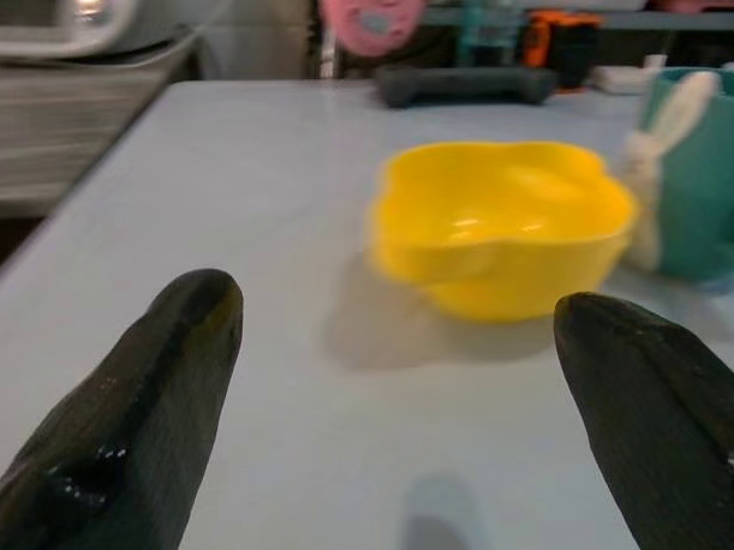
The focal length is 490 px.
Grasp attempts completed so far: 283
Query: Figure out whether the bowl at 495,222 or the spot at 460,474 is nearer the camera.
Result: the spot at 460,474
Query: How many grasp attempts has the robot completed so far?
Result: The robot has completed 283 grasp attempts so far.
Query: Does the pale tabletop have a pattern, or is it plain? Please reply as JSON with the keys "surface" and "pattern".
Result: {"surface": "tabletop", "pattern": "plain"}
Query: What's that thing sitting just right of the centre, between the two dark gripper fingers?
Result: a yellow bowl
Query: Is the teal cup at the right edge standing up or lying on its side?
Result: The teal cup is standing upright.
